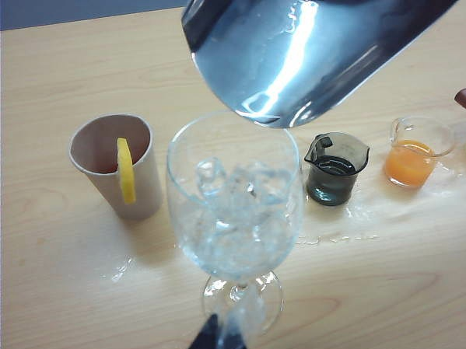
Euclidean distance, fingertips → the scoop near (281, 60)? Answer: Distance is 12 centimetres.
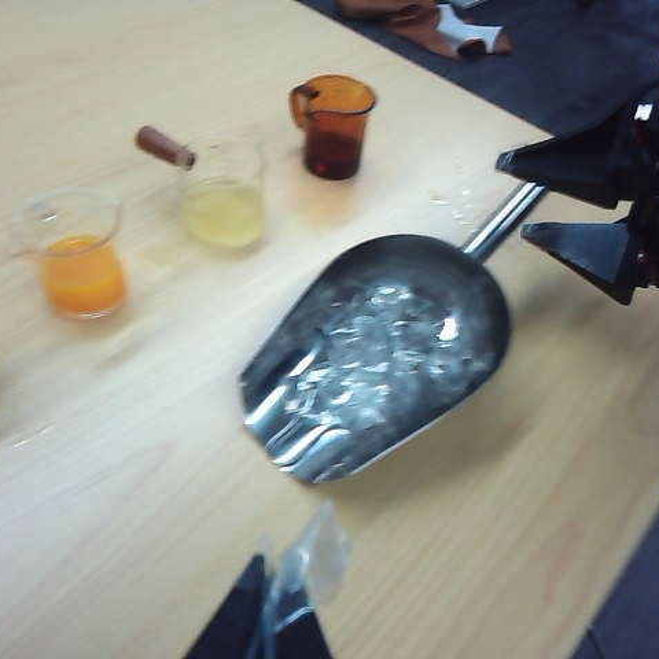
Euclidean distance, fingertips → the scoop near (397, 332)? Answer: Distance is 27 centimetres.
